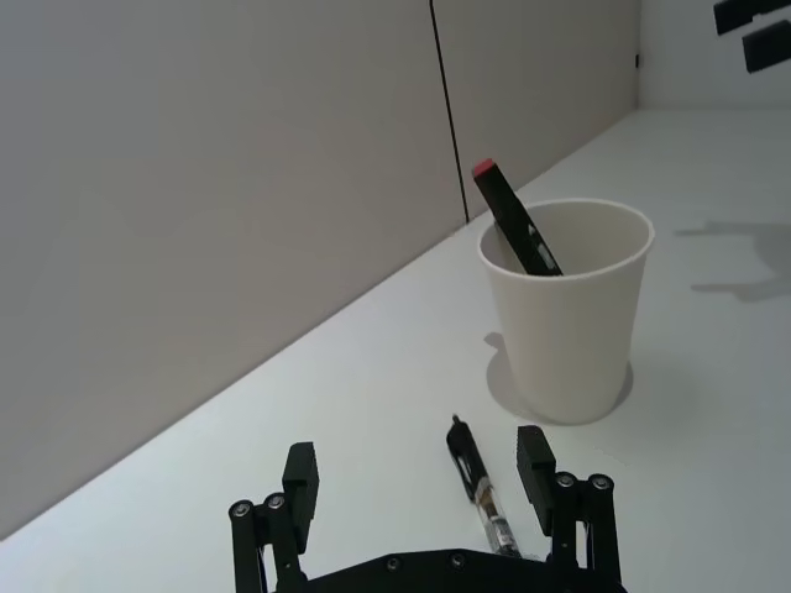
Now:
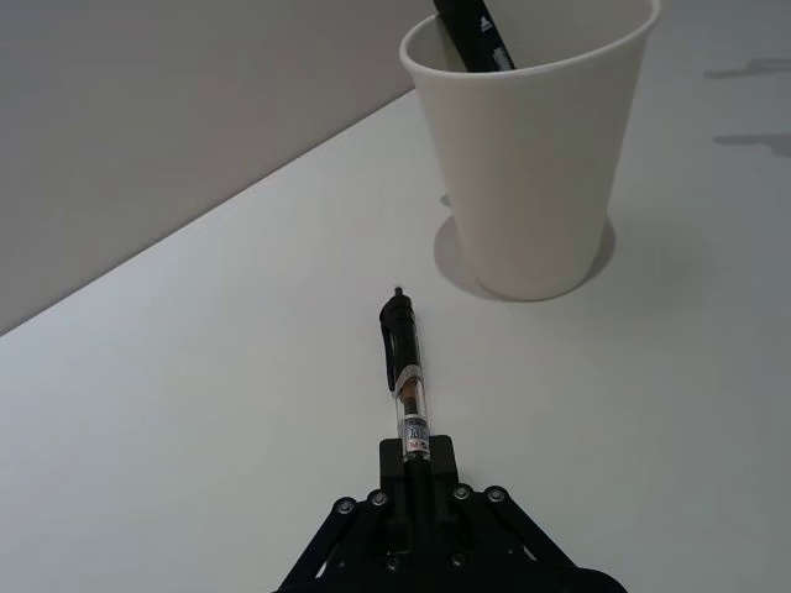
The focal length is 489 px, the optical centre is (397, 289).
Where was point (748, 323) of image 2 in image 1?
[742, 442]
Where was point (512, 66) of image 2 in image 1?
[553, 260]
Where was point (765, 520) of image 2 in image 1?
out of view
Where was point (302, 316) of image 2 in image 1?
[385, 436]
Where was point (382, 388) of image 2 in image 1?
[461, 497]
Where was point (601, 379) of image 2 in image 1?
[635, 489]
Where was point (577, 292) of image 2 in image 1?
[608, 417]
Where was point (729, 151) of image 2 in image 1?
[713, 300]
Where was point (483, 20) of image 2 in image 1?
[529, 227]
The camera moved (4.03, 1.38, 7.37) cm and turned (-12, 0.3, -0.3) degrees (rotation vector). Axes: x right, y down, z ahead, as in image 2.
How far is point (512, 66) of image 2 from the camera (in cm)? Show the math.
Match in image 1: (553, 260)
Lens distortion: small
Corrected for the turn = (553, 260) rotated by (12, -0.3, 0.3) degrees = (556, 155)
Parallax in y = 155 - 66 = 89 px
Pixels from centre = 155 - 289 = -134 px
Depth = (focal length × move down - pixels from centre × move ahead) / parallax = (489 × 1.38 - (-134) × 7.37) / 89 = (674.82 - (-987.58)) / 89 = 1662.4 / 89 = 18.7 cm
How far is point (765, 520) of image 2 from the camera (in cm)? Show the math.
Match in image 1: out of view, so can't triangulate
Estimated depth ≈ 14.4 cm
